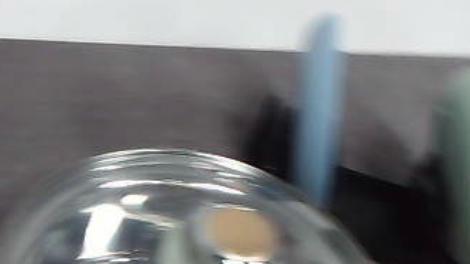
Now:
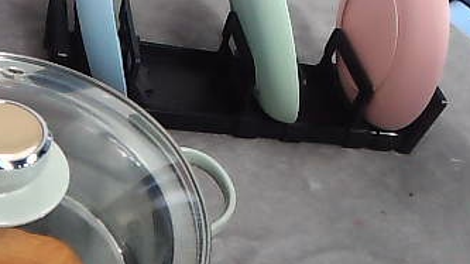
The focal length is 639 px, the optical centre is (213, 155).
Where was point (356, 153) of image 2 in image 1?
out of view
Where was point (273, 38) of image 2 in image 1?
out of view
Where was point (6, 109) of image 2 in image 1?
[247, 216]
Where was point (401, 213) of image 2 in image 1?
out of view
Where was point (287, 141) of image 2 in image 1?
out of view
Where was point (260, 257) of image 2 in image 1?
out of view
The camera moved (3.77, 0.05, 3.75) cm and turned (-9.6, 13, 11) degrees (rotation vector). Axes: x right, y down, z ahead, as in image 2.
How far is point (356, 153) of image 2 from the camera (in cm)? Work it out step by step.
Same point in image 1: out of view, so can't triangulate
Depth ≈ 70.2 cm
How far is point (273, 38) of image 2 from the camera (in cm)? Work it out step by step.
Same point in image 1: out of view, so can't triangulate
Depth ≈ 55.3 cm
